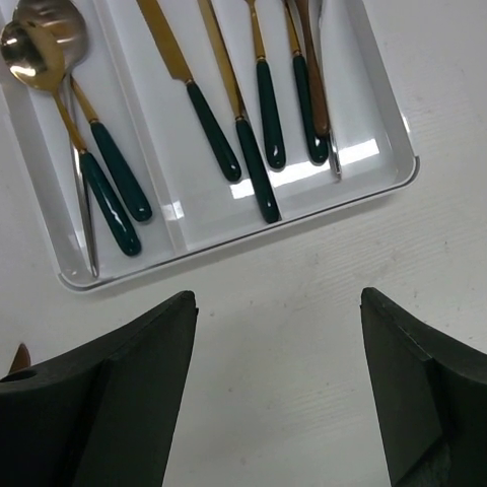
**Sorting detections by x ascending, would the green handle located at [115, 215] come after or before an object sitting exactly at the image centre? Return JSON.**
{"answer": "before"}

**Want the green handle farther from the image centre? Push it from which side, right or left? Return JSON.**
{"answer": "right"}

